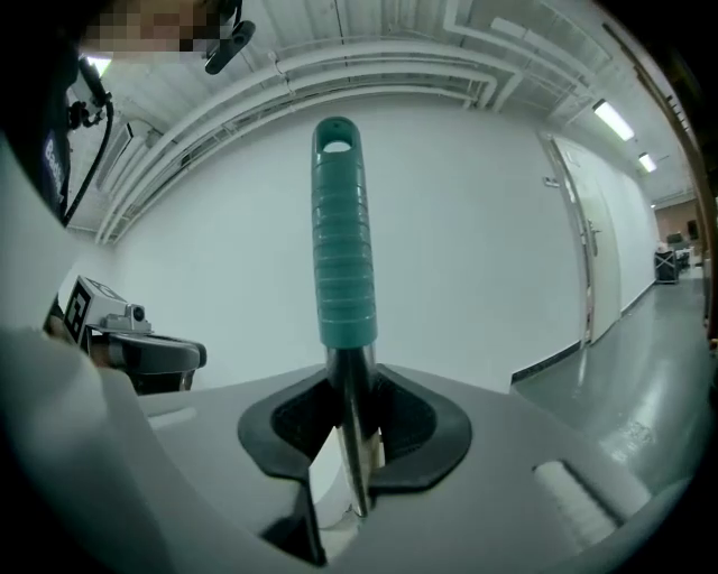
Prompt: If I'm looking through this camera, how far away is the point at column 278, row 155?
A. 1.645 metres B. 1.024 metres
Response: B

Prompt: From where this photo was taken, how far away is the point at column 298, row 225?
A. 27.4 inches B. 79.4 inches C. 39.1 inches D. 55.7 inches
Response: C

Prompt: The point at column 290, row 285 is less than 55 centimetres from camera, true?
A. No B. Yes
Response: A

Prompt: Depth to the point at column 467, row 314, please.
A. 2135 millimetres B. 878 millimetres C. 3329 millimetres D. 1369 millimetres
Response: B

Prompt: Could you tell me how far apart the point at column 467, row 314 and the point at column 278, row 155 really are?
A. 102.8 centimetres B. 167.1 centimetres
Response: B

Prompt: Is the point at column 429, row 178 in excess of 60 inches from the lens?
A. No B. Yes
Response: A

